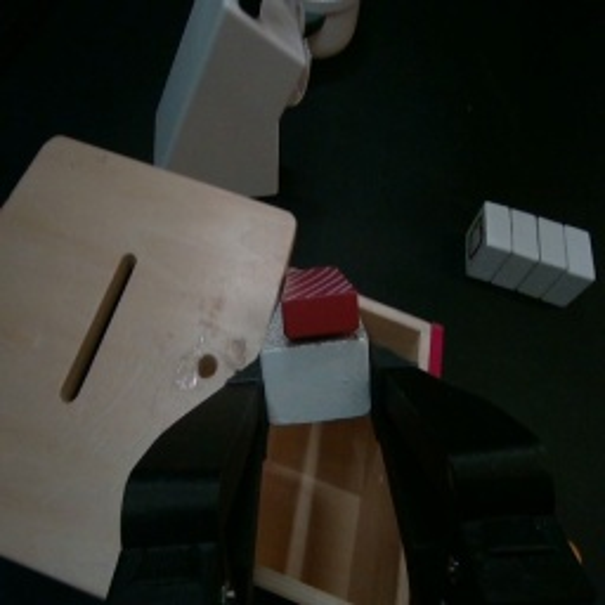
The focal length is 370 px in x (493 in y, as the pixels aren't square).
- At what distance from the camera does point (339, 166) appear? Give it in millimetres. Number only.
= 372
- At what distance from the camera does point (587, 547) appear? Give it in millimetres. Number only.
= 262
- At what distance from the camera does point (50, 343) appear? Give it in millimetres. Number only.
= 175
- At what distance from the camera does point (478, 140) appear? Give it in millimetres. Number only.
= 401
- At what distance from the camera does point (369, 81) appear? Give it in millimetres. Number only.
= 422
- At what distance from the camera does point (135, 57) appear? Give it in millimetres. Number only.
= 405
